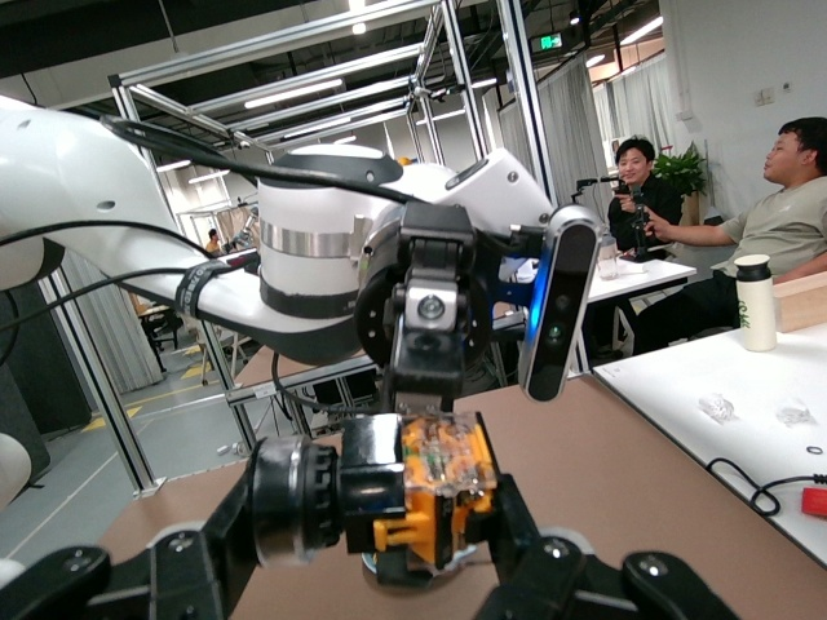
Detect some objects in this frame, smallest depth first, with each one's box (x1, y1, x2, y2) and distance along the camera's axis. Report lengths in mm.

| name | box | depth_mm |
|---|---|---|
| crumpled clear plastic | [777, 397, 818, 428] | 902 |
| crumpled clear plastic | [699, 393, 738, 424] | 965 |
| white tumbler | [735, 254, 777, 351] | 1115 |

